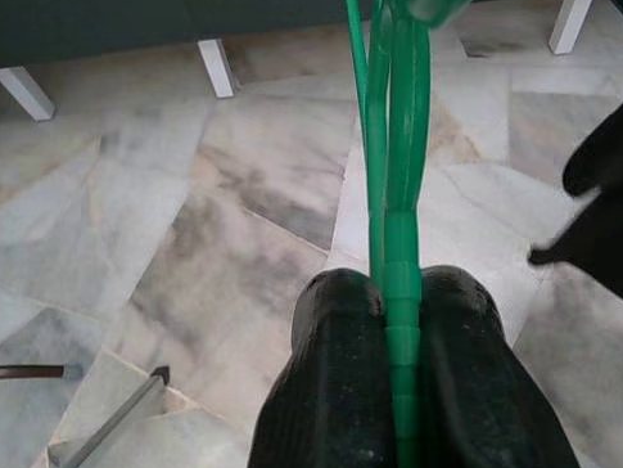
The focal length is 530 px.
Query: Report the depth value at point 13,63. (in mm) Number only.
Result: 943
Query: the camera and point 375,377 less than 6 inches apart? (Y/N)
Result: Y.
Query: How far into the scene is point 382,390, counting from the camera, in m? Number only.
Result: 0.062
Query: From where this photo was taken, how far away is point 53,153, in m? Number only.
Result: 1.113
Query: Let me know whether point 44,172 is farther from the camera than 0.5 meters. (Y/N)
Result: Y.
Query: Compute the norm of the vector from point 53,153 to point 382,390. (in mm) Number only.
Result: 1190
